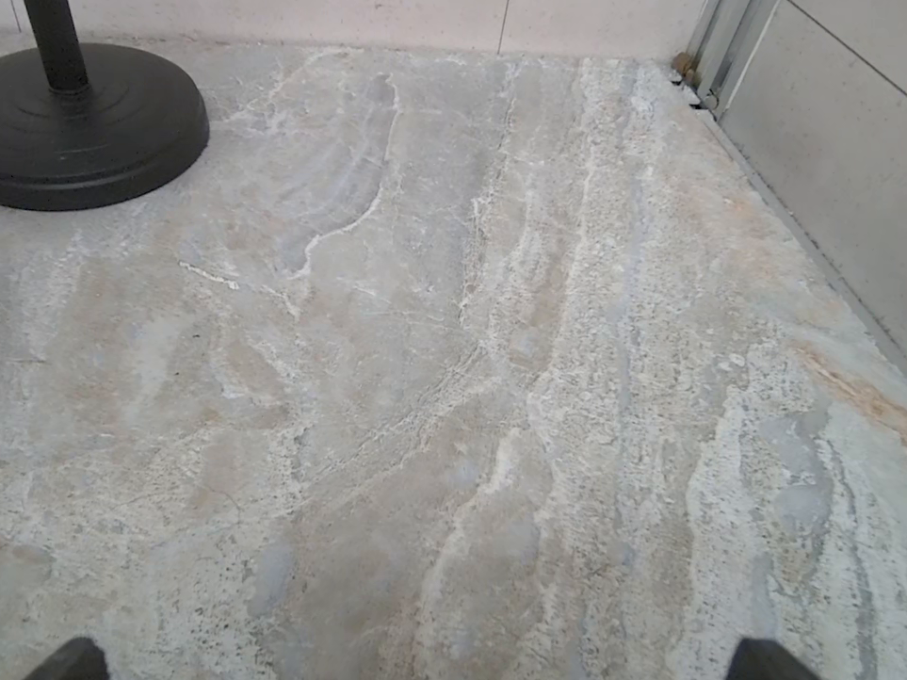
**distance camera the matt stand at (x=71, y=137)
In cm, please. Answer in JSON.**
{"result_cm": 27.8}

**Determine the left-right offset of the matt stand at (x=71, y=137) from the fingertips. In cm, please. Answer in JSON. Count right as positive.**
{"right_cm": -15.5}

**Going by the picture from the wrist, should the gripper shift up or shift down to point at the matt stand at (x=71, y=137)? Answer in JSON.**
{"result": "up"}

